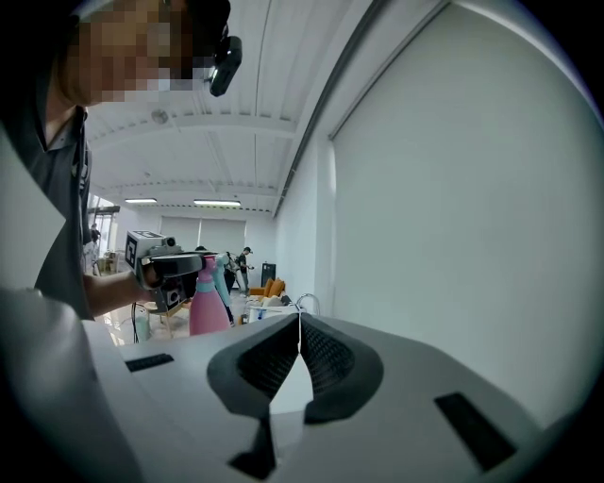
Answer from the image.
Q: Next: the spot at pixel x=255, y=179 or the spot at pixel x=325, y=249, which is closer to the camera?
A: The spot at pixel x=325, y=249
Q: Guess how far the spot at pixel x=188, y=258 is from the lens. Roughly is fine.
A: About 0.2m
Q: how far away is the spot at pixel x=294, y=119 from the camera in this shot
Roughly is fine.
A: About 1.4m
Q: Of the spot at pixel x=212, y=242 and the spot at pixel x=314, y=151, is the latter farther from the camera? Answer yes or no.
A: No
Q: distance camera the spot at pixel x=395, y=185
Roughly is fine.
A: About 0.6m
